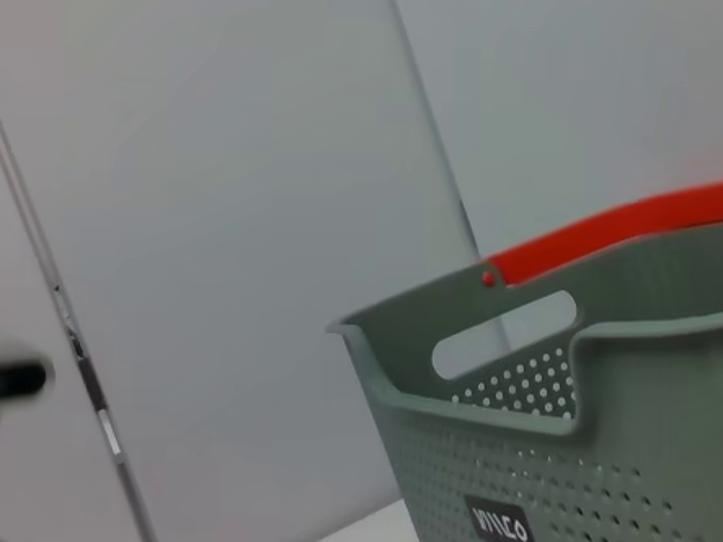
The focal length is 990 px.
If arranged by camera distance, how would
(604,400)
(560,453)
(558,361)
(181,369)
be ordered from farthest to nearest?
(181,369), (558,361), (560,453), (604,400)

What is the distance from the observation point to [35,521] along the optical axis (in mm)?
792

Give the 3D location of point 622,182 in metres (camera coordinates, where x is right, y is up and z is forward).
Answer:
(0.190, 0.065, 0.714)

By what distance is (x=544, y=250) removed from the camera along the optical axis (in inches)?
25.93

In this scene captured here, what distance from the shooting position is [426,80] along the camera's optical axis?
0.897 m

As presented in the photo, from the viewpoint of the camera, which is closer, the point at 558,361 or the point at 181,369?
the point at 558,361

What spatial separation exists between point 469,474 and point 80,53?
520 mm

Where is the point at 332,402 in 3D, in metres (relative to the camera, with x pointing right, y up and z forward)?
(-0.026, -0.115, 0.871)

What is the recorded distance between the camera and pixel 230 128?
0.846 meters

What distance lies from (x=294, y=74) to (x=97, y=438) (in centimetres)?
34.8

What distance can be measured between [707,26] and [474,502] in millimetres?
334

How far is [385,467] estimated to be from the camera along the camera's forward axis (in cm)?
88.5

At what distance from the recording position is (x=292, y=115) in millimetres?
865

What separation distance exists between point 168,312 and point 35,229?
0.124 m

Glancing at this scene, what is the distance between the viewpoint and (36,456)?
792 millimetres

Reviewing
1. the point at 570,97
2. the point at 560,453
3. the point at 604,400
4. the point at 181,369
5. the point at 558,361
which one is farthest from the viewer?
the point at 181,369

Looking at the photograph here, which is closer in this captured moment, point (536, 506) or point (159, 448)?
point (536, 506)

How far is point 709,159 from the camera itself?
63.5 cm

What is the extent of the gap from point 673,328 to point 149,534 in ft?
2.028

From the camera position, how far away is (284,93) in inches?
33.94

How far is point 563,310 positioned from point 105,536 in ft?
1.416

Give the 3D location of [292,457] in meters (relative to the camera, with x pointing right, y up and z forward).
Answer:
(-0.059, -0.160, 0.858)

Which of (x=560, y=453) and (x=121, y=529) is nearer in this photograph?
(x=560, y=453)
